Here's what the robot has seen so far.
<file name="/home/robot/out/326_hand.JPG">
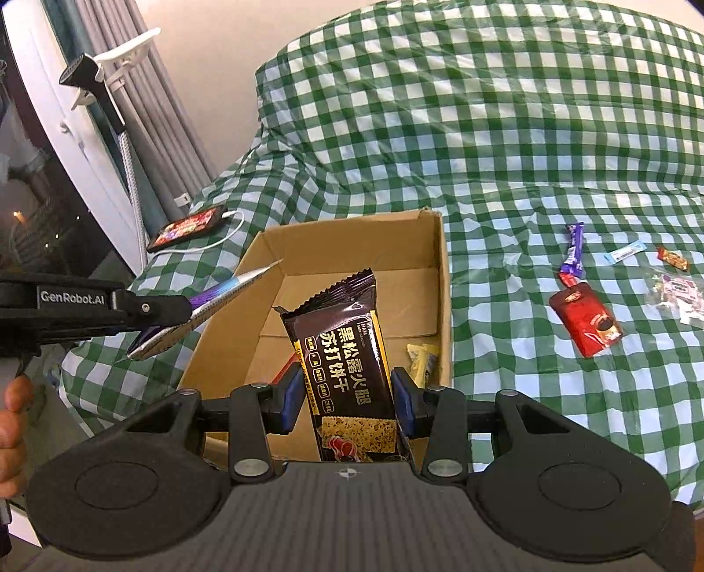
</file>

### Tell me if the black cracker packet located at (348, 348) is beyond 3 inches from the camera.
Yes

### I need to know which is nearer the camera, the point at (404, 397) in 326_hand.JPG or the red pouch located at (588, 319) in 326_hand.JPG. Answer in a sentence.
Of the point at (404, 397) in 326_hand.JPG and the red pouch located at (588, 319) in 326_hand.JPG, nearest the camera position is the point at (404, 397) in 326_hand.JPG.

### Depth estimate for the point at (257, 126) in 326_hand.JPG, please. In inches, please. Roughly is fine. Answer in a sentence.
The point at (257, 126) in 326_hand.JPG is at a depth of 36 inches.

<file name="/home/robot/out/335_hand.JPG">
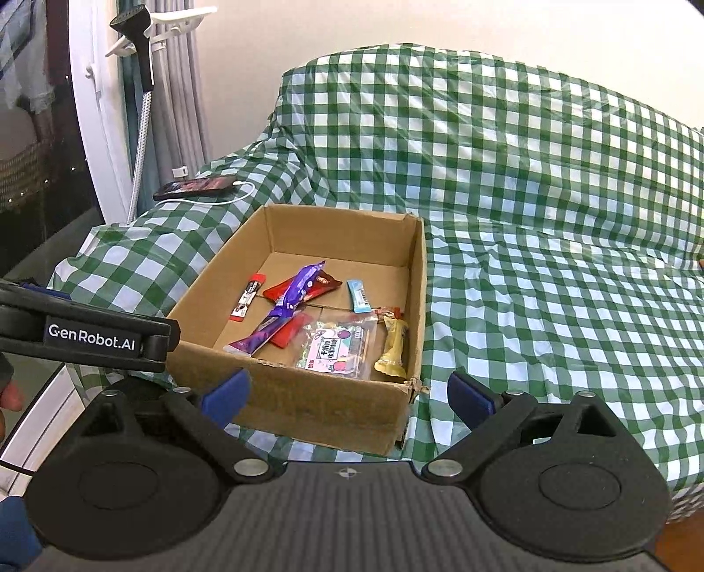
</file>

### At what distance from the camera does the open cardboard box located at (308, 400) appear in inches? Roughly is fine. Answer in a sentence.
The camera is separated from the open cardboard box located at (308, 400) by 12 inches.

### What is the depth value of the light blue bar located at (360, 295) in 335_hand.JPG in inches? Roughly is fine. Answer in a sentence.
The z-distance from the camera to the light blue bar located at (360, 295) in 335_hand.JPG is 20 inches.

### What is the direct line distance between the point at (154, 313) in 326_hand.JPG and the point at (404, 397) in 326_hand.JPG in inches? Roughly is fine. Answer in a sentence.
The point at (404, 397) in 326_hand.JPG lies at a distance from the point at (154, 313) in 326_hand.JPG of about 5 inches.

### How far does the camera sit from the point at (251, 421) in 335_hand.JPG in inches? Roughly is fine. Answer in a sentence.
The depth at the point at (251, 421) in 335_hand.JPG is 14 inches.

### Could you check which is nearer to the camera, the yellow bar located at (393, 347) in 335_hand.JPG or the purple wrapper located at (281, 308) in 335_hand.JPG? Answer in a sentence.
Looking at the yellow bar located at (393, 347) in 335_hand.JPG and the purple wrapper located at (281, 308) in 335_hand.JPG, what sits nearer the lens is the yellow bar.

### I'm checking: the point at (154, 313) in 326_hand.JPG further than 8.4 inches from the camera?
No

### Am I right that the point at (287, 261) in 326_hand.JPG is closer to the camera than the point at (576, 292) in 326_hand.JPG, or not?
No

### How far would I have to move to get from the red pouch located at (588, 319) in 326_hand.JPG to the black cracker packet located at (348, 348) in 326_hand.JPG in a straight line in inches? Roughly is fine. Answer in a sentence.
The distance separating the red pouch located at (588, 319) in 326_hand.JPG and the black cracker packet located at (348, 348) in 326_hand.JPG is roughly 16 inches.

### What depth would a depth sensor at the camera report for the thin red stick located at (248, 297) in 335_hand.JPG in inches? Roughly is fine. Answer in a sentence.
The estimated depth of the thin red stick located at (248, 297) in 335_hand.JPG from the camera is 20 inches.

